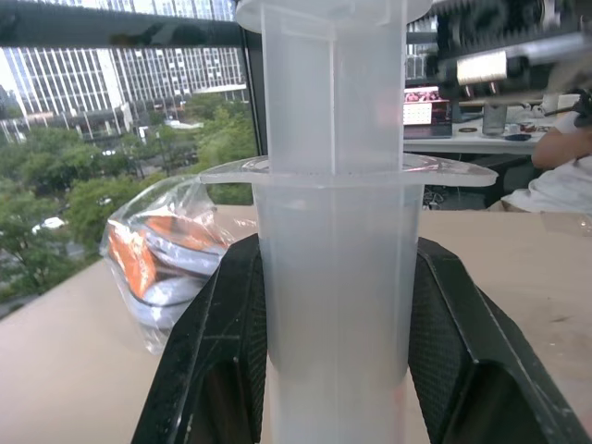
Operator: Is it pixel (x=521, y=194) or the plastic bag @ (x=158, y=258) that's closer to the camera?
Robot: It's the plastic bag @ (x=158, y=258).
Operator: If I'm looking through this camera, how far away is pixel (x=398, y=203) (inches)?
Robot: Maybe 2.8 inches.
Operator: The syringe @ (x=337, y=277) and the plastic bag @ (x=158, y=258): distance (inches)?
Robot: About 12.2 inches apart.
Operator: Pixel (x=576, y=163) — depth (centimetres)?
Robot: 91.6 centimetres, roughly.
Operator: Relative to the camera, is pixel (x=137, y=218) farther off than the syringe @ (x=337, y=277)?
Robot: Yes.
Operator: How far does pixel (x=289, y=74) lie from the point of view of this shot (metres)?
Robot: Roughly 0.073 metres.
